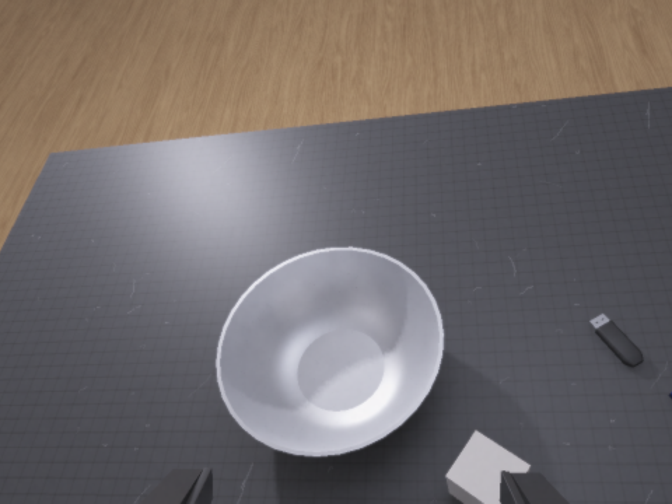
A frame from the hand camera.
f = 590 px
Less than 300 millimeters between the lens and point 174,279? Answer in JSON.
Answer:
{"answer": false}
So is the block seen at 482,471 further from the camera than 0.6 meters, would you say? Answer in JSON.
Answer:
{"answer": false}
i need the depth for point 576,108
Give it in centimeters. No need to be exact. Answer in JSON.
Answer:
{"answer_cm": 66}
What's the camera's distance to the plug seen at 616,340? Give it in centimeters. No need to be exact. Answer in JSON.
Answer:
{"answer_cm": 48}
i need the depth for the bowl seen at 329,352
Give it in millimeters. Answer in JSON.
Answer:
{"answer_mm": 537}
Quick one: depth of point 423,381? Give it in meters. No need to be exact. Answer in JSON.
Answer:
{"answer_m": 0.47}
